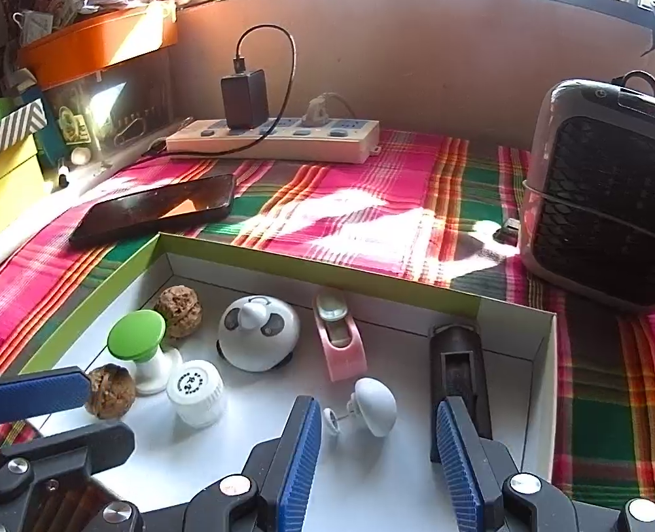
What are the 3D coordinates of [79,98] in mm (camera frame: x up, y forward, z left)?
(256, 481, 374)

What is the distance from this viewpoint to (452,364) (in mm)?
165

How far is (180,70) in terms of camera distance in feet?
1.96

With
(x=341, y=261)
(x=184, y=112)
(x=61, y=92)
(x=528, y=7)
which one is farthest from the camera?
(x=184, y=112)

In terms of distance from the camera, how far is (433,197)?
1.108ft

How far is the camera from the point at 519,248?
24.5 centimetres

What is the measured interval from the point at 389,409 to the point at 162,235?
0.598ft

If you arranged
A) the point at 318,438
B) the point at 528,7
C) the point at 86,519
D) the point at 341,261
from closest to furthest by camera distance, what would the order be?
the point at 318,438
the point at 86,519
the point at 341,261
the point at 528,7

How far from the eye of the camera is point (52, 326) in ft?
0.80

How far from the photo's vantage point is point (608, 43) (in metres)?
0.34

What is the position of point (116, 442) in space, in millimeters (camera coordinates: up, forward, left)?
(-59, 118, 77)

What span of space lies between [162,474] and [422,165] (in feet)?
1.16

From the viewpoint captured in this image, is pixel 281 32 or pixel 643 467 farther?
pixel 281 32

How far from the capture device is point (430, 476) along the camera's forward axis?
0.478 feet

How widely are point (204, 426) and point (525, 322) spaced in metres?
0.16

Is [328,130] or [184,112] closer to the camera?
[328,130]

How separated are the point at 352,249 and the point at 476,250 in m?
0.09

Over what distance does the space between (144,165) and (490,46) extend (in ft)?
1.49

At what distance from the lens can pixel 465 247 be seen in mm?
272

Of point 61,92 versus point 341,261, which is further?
point 61,92

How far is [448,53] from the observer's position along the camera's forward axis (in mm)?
439

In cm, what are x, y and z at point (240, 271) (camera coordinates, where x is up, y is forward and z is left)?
(-0.3, 23.8, 5.2)

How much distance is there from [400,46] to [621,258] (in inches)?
15.63
